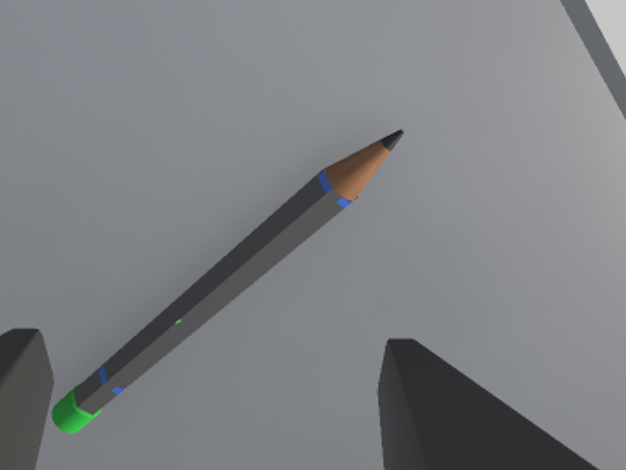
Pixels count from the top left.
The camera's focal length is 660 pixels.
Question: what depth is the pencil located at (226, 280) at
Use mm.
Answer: Close to 143 mm.

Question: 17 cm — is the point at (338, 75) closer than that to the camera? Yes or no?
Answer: yes

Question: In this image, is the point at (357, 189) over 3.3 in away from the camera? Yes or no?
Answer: yes

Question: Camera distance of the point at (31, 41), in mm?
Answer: 119 mm from the camera.

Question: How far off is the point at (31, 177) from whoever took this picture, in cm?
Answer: That's 13.7 cm.

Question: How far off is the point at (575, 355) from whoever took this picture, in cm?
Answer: Around 17.0 cm.

